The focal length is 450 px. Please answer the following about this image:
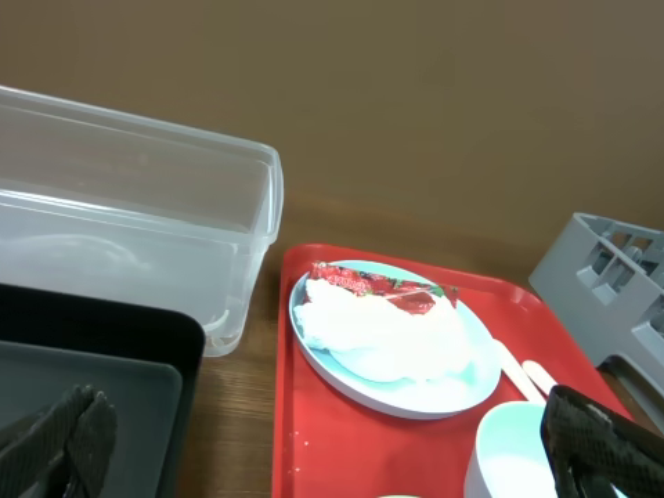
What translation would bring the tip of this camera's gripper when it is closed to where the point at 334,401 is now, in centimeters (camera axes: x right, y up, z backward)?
(0.3, -7.5, -22.6)

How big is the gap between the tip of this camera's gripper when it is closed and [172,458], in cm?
18.3

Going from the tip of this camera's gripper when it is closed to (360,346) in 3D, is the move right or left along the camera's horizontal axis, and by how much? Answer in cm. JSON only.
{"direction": "right", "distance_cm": 2.4}

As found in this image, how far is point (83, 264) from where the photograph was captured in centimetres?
29.8

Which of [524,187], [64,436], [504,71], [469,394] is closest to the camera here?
[64,436]

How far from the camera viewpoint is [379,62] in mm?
550

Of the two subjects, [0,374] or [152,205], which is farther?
[152,205]

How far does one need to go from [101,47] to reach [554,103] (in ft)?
1.867

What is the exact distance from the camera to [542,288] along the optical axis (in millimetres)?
550

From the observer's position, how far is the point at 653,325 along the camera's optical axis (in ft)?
1.351

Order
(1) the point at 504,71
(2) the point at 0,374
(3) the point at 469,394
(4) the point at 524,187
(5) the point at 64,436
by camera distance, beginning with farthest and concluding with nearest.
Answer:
(4) the point at 524,187 > (1) the point at 504,71 > (3) the point at 469,394 > (2) the point at 0,374 > (5) the point at 64,436

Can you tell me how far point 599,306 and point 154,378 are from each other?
428mm

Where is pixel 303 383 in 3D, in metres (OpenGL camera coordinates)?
(-0.021, -0.098, -0.327)

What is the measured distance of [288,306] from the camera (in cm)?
39.5

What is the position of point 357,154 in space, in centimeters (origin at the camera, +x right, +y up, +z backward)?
(3.4, 12.8, -60.7)

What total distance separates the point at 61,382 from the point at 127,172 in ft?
0.727

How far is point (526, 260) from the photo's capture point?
62.7 cm

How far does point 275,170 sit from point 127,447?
0.750 ft

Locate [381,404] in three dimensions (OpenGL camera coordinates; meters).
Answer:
(0.034, -0.108, -0.311)

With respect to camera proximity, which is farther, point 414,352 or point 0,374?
point 414,352

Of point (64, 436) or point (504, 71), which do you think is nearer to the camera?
point (64, 436)

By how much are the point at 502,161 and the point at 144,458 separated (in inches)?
22.37

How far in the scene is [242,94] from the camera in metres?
0.556

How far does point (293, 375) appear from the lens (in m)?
0.332

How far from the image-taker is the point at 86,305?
0.927 feet

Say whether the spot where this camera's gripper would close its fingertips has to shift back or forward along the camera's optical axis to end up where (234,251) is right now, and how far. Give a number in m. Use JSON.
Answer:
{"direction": "forward", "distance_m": 0.189}

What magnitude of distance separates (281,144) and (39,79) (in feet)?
0.971
